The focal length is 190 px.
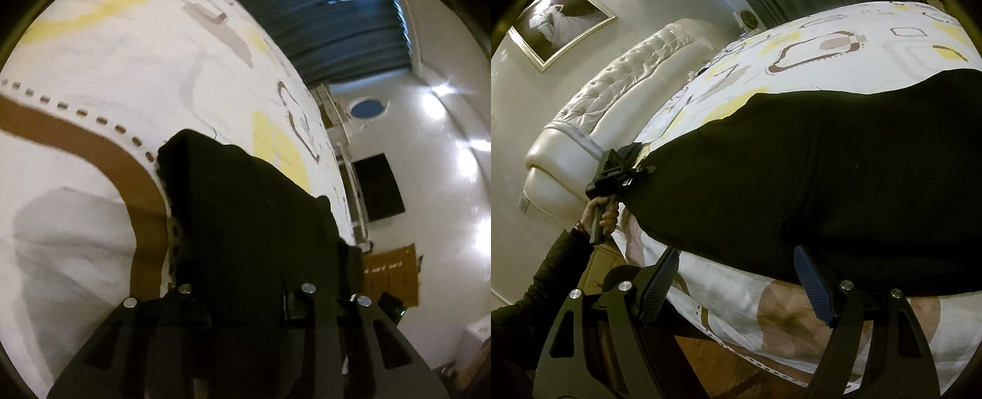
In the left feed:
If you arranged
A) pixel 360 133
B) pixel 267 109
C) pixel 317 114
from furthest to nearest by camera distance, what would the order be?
pixel 360 133 → pixel 317 114 → pixel 267 109

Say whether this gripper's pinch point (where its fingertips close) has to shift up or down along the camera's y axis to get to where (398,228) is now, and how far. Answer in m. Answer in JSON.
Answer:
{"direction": "down", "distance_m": 0.258}

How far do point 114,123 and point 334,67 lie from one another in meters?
3.571

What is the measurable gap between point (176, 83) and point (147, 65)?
2.9cm

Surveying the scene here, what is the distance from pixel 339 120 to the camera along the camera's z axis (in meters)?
2.217

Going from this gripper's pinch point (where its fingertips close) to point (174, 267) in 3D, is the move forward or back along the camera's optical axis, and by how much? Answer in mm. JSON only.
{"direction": "back", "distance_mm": 45}

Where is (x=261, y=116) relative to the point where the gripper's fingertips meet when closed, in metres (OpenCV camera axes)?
(0.020, -0.159, 0.112)

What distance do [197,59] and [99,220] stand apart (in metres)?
0.183

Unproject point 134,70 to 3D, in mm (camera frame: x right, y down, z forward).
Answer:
(-74, -88, 83)

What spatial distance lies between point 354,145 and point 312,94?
3.689 feet

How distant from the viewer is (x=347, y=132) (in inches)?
95.59

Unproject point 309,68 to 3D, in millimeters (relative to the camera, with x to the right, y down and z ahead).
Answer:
(1041, -2286, 2406)

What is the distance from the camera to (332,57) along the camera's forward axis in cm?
214.1

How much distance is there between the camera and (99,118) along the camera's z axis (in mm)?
63

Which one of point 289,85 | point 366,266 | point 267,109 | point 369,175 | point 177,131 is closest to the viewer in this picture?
point 177,131

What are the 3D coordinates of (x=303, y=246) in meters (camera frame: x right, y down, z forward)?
(0.053, 0.039, 0.170)

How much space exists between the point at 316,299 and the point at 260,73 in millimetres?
408

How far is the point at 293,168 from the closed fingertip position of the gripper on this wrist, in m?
0.199

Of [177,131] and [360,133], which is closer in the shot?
[177,131]

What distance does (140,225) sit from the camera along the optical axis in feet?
0.250

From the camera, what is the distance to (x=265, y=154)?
0.212 metres

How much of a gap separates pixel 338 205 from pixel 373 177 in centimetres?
179.9

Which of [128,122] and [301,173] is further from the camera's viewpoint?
[301,173]

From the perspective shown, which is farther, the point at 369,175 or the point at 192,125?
the point at 369,175

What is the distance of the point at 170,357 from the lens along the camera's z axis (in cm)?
4.1

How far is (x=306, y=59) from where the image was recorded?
224.8 cm

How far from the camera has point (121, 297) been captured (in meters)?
0.059
